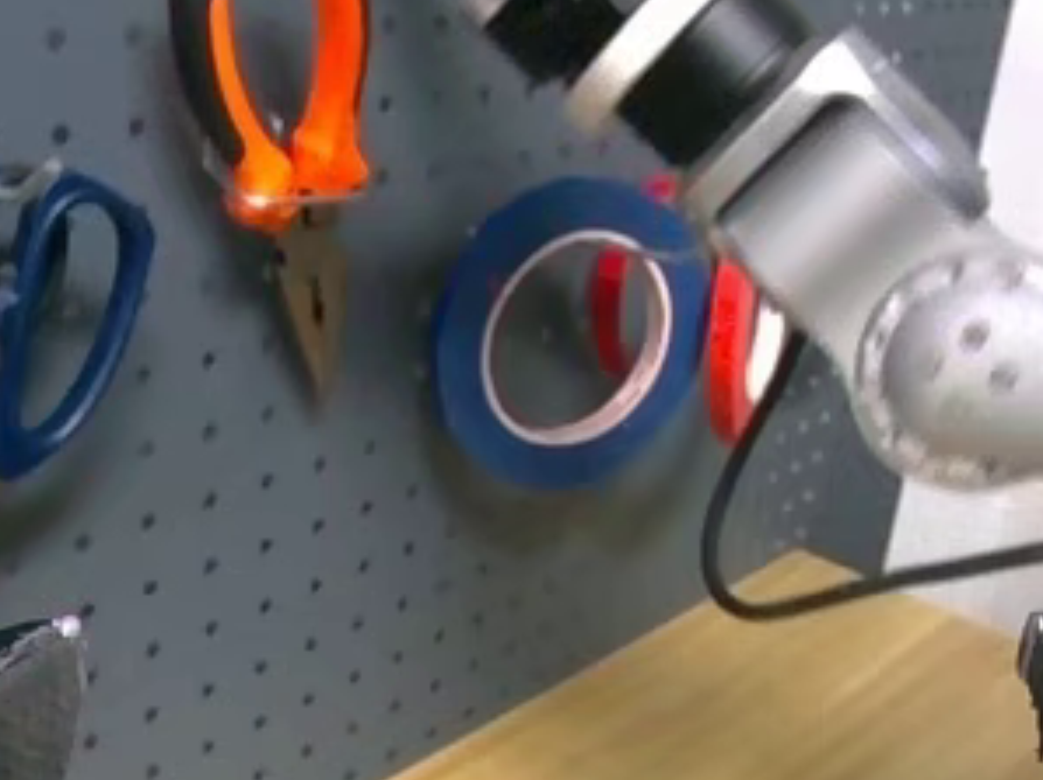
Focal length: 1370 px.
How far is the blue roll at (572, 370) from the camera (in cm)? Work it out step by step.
Actual size ≈ 11.3 cm
Endpoints: (572, 180), (572, 487)
Size in pixels = 487 − 180 = 307 px
Distance from the camera = focal length × actual size ÷ size in pixels = 1370 × 11.3 ÷ 307 = 50.4 cm
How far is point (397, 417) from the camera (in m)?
0.492
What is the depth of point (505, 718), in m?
0.616
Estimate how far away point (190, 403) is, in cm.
41.7
